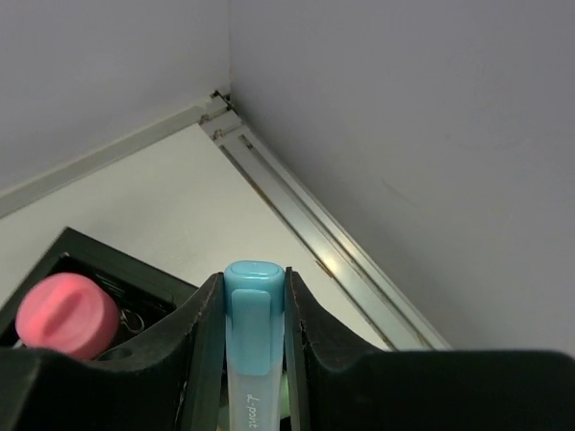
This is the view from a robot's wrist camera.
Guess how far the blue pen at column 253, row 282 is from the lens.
Approx. 13.5 centimeters
